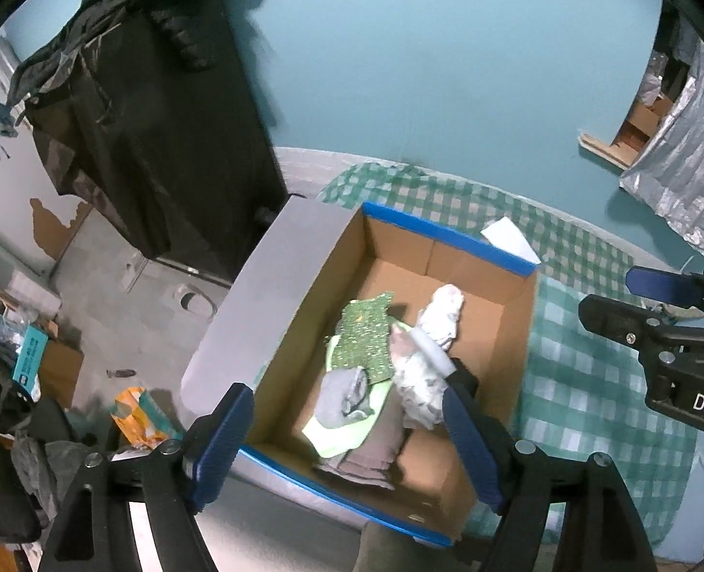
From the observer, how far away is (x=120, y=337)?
1.159m

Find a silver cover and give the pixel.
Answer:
(687,165)

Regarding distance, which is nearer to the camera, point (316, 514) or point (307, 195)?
point (316, 514)

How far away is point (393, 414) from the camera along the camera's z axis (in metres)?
0.288

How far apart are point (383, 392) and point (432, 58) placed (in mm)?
761

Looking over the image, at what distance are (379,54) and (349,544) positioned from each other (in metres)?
1.347

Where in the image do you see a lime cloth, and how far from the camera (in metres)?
[344,438], 0.271 metres

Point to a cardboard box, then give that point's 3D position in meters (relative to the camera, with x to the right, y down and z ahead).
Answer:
(450, 266), at (0.129, -0.026, 0.373)

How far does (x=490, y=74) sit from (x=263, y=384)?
0.813 m

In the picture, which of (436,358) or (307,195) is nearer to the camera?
(436,358)

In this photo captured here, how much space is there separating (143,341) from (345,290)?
4.139ft

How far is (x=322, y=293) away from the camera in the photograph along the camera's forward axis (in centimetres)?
32.2

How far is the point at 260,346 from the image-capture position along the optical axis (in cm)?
37.8

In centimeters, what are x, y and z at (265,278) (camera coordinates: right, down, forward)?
(-12.8, -1.3, 42.8)

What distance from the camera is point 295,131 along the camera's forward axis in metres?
0.938

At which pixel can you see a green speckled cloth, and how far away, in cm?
(366,339), 31.0 cm

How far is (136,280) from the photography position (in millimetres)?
1305

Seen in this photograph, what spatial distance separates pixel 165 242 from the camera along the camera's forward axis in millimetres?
863

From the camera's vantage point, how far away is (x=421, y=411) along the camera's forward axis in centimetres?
26.4

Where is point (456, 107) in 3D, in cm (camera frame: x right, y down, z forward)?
(28.8, -49.5, 67.5)

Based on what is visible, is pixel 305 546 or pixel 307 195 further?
pixel 307 195
